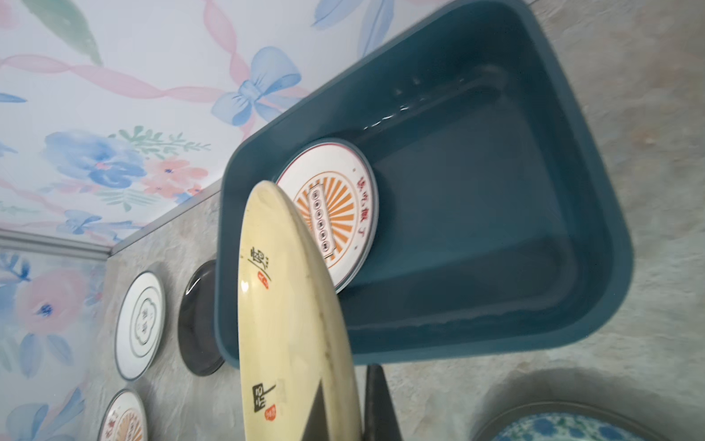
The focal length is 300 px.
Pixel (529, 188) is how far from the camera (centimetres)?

24.8 cm

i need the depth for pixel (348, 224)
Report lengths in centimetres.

32.2 cm

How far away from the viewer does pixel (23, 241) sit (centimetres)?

64.8 cm

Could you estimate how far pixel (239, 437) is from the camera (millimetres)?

366 mm

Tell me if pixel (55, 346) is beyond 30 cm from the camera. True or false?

True

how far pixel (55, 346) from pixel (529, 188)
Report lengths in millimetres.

968 mm

